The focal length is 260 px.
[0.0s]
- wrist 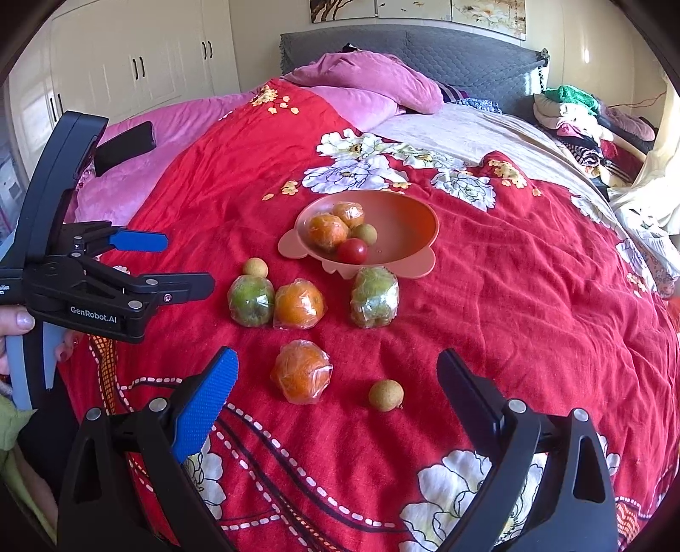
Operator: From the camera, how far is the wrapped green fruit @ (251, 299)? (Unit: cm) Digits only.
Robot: 20.6
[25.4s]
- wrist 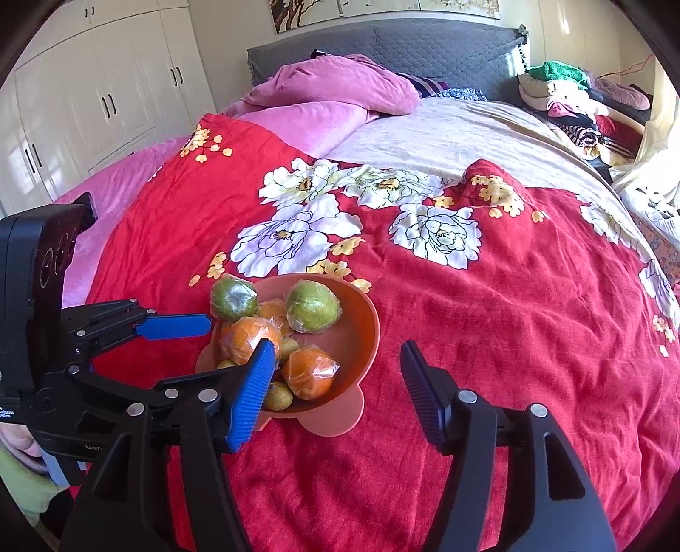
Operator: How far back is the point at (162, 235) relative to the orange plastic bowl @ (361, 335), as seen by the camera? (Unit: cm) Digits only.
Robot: 14.3
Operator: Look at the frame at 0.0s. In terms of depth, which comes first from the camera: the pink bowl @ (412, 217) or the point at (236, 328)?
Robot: point at (236, 328)
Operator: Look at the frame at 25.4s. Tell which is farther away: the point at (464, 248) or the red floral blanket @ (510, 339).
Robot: point at (464, 248)
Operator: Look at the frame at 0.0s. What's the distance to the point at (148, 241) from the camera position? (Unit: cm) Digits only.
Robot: 19.2
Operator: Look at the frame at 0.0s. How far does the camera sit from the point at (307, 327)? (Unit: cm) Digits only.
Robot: 20.6
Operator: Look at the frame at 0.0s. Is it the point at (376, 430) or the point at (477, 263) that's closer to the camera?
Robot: point at (376, 430)
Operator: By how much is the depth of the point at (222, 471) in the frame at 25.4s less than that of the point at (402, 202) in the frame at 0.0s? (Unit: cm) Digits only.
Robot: 25.0
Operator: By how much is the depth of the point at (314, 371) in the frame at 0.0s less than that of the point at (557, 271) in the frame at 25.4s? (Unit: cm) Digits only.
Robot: 4.5
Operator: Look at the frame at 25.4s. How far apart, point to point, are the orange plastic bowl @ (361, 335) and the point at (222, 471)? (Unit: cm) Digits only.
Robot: 15.6
